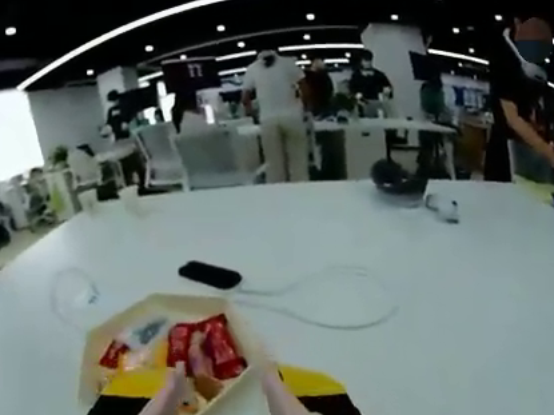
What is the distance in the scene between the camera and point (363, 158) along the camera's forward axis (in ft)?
8.358

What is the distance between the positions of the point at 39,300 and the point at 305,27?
6086 millimetres

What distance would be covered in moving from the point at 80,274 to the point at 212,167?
1308 millimetres

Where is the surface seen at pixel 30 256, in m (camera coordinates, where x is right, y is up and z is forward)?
(-0.701, -0.126, 0.574)

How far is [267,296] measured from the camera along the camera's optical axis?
0.390 m

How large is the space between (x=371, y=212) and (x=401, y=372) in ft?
1.426

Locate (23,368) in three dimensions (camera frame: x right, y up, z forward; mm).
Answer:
(-348, -224, 226)

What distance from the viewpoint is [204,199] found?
33.43 inches

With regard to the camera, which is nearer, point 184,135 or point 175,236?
point 175,236

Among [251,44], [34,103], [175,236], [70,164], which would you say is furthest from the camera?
[251,44]

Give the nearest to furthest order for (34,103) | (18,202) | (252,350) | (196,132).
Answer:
(252,350) < (196,132) < (18,202) < (34,103)

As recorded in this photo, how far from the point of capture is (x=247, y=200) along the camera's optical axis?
79.4 centimetres

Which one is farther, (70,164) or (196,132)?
(70,164)

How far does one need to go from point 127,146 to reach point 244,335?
4293 millimetres

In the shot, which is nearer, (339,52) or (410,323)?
(410,323)

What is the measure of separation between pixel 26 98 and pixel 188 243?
5.788 m

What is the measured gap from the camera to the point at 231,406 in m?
0.224

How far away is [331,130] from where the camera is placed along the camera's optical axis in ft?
8.738

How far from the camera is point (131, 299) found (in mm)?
395

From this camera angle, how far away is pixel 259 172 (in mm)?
1797

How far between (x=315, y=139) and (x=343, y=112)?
20.93 inches

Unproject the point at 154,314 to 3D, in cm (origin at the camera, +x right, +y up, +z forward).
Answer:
(-16.3, -14.4, 33.5)

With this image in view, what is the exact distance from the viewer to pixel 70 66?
4.044 meters
